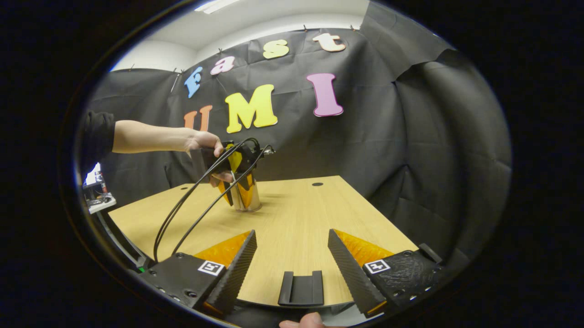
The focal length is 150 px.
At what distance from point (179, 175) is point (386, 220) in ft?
4.500

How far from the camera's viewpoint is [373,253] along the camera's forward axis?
0.083 m

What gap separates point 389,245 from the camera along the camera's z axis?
18.8 cm

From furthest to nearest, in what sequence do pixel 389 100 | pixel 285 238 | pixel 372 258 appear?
pixel 389 100, pixel 285 238, pixel 372 258

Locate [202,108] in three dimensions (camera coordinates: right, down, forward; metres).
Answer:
(-0.713, -0.532, 0.898)

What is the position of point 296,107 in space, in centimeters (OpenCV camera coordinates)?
(1.9, -38.1, 74.4)

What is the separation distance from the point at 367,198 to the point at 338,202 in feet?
1.296

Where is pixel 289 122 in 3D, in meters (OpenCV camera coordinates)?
(-0.021, -0.287, 0.771)

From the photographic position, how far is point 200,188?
801 millimetres

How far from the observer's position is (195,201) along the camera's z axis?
558 millimetres

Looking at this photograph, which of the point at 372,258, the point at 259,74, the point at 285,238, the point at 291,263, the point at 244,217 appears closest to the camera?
the point at 372,258

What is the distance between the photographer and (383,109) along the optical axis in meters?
0.617

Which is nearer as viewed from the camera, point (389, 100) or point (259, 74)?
point (389, 100)

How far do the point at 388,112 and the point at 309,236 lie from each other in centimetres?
76.6

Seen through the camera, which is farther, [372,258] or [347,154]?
[347,154]

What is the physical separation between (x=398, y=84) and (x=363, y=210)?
0.791 m

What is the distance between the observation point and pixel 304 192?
59.8 centimetres

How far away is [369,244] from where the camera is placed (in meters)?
0.099

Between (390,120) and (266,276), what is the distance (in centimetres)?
86.0

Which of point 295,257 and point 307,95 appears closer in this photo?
point 295,257

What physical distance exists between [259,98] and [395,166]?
909 mm

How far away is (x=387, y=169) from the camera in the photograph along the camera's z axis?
656mm

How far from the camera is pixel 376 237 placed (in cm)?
22.7
